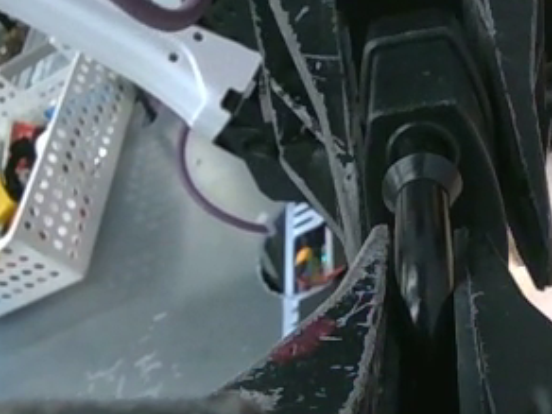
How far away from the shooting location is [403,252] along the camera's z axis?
4.96 inches

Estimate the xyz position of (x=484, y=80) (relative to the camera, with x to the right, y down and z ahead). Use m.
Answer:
(0.047, -0.029, 0.181)

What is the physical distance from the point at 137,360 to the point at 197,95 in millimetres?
268

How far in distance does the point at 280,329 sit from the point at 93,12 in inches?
9.67

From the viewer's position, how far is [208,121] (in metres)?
0.48

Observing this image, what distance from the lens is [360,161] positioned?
169 mm

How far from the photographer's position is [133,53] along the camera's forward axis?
1.572 feet

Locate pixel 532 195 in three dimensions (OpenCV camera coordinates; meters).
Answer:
(0.055, -0.002, 0.170)

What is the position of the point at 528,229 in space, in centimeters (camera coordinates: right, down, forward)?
(5.4, 0.5, 17.1)

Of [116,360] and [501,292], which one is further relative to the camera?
[116,360]

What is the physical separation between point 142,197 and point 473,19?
0.63m

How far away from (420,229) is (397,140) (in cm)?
2.7

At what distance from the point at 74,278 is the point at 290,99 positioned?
593 mm

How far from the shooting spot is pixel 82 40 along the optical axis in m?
0.49

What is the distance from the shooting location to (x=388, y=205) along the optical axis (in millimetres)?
147

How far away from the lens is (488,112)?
17.5 cm

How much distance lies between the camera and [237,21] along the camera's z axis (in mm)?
363

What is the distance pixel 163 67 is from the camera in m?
0.48

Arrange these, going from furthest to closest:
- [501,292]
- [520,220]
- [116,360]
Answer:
[116,360], [520,220], [501,292]

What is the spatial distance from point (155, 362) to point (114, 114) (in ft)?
1.04

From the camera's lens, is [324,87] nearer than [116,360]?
Yes

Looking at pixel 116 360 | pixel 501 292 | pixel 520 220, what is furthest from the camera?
pixel 116 360
